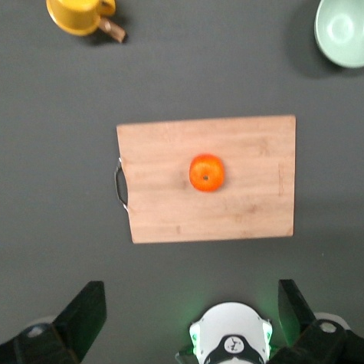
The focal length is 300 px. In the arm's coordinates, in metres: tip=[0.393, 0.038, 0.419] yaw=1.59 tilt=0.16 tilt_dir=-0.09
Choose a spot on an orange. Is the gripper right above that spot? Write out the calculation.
Orange: pixel (207, 172)
Spot straight below the gripper: (209, 172)
Offset right in the picture ≈ -0.003 m
Offset up in the picture ≈ -0.001 m
Picture right, in the arm's axes = (cos(yaw), sin(yaw)) = (cos(1.59), sin(1.59)) = (-0.019, 1.000)
Picture up, in the arm's axes = (-sin(yaw), cos(yaw)) = (-1.000, -0.019)
Move = offset right · picture right + offset up · picture up = -0.003 · (-0.019, 1.000) + (-0.001) · (-1.000, -0.019) = (0.001, -0.003) m
Goal = tip + move = (0.393, 0.038) + (0.001, -0.003) = (0.394, 0.035) m
Distance to move = √(0.001² + (-0.003)²) = 0.003 m
Lined up (within 0.02 m)? 0.003 < 0.02, so yes
